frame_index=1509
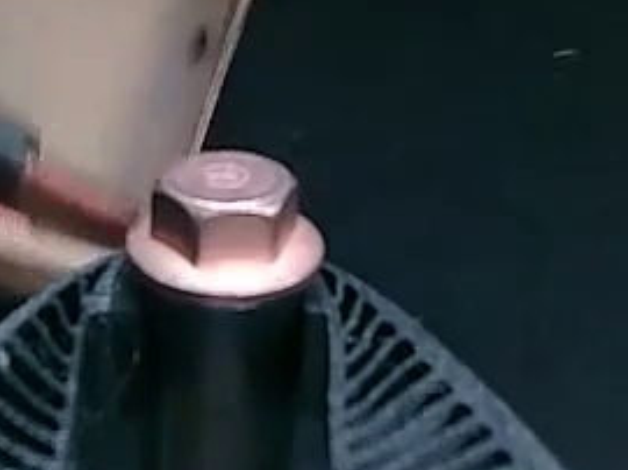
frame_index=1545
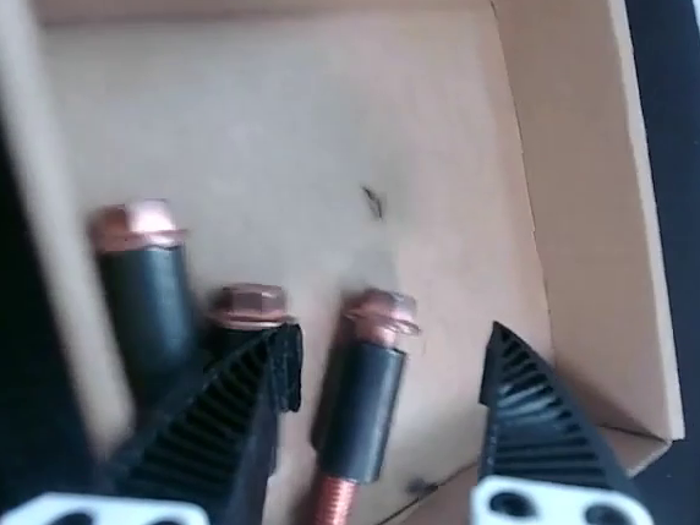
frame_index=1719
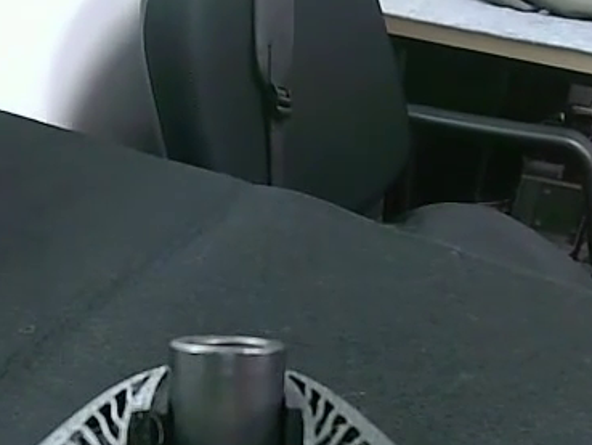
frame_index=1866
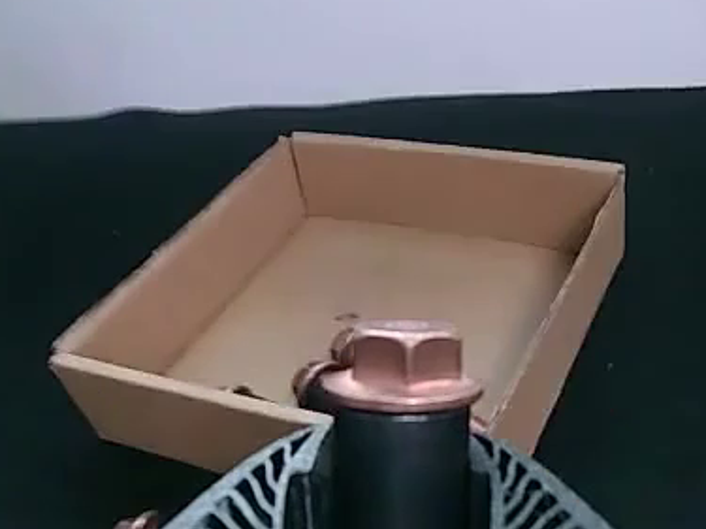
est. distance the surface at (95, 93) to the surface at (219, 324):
239 millimeters
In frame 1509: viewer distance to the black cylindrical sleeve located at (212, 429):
125 millimeters
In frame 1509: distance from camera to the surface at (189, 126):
299 millimeters
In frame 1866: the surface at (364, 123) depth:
507 millimeters
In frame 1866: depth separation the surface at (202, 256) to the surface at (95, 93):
174 millimeters
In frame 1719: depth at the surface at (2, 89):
718 millimeters
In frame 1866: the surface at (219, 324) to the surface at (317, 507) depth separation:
276 millimeters
